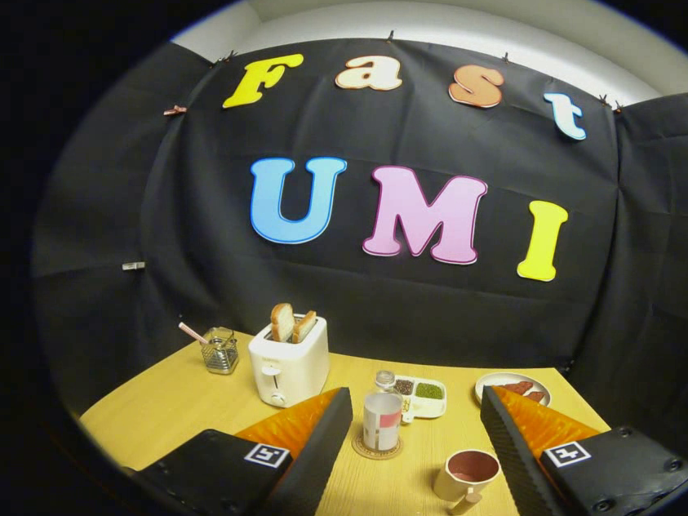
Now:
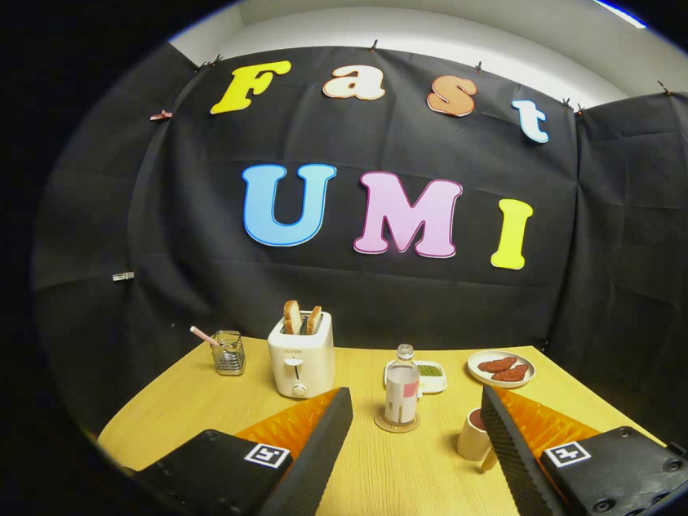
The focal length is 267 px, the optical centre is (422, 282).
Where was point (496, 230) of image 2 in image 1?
[525, 236]
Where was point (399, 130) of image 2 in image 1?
[417, 121]
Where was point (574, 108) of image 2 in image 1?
[612, 105]
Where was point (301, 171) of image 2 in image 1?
[310, 165]
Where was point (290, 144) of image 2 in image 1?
[300, 136]
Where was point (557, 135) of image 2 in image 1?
[595, 133]
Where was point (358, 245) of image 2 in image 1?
[368, 246]
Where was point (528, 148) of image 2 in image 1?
[563, 145]
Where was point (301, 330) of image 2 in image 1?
[288, 337]
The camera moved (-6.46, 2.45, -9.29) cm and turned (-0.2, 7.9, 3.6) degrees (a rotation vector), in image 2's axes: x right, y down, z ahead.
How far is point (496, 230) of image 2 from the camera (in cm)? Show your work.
Match in image 1: (525, 236)
Lens distortion: too large to triangulate
Depth by eye ≈ 94.8 cm
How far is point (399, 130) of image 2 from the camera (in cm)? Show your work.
Match in image 1: (417, 121)
Lens distortion: too large to triangulate
Depth by eye ≈ 78.2 cm
